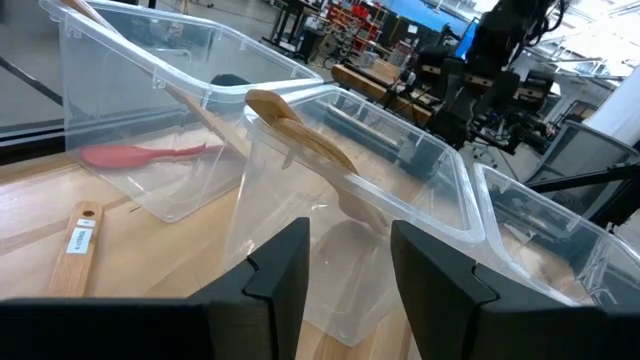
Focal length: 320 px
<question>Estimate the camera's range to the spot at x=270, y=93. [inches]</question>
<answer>About 8.2 in.</answer>
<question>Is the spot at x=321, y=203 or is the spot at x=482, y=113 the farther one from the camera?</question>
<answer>The spot at x=482, y=113.</answer>
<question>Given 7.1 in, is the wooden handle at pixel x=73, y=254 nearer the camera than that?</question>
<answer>No.</answer>
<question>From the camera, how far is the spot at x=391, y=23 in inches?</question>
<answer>About 146.1 in.</answer>
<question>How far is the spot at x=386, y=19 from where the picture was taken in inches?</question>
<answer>About 146.6 in.</answer>
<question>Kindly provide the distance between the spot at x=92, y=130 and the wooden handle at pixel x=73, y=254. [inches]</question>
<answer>About 5.5 in.</answer>
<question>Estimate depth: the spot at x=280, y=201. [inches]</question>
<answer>About 9.8 in.</answer>
